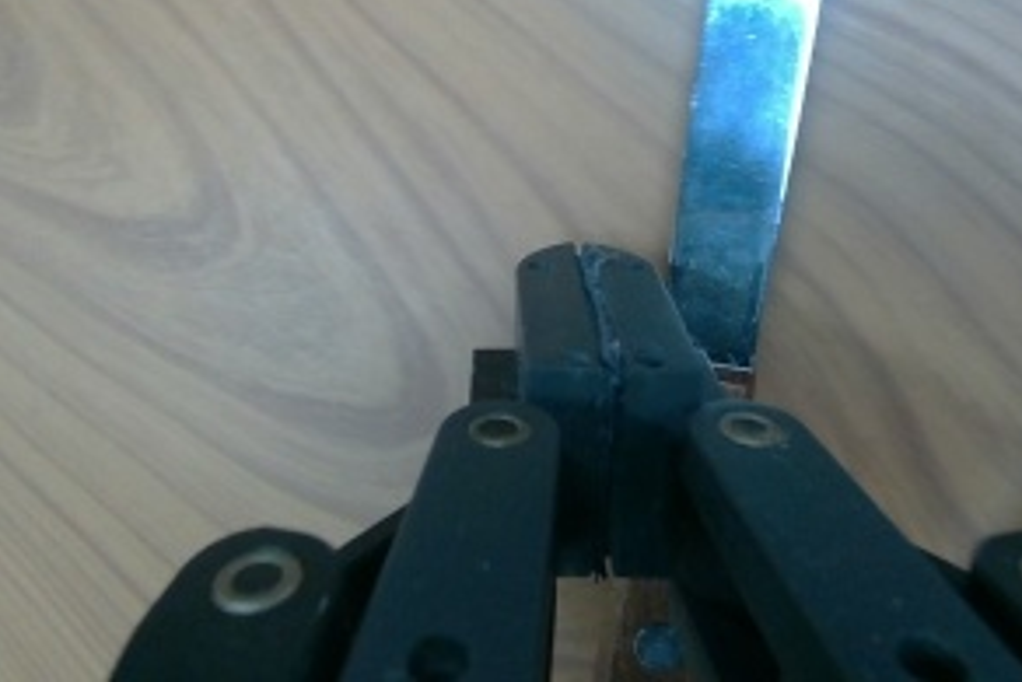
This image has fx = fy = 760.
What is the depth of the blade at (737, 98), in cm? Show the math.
Actual size ≈ 1.4 cm
Endpoints: (695, 92), (798, 107)
Size in pixels = sqrt((798 - 695)^2 + (107 - 92)^2) = 104 px
Depth = focal length * actual size / size in pixels = 760 * 1.4 / 104 = 10.2 cm
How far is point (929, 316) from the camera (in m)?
0.102
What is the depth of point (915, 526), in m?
0.101
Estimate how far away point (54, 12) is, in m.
0.135
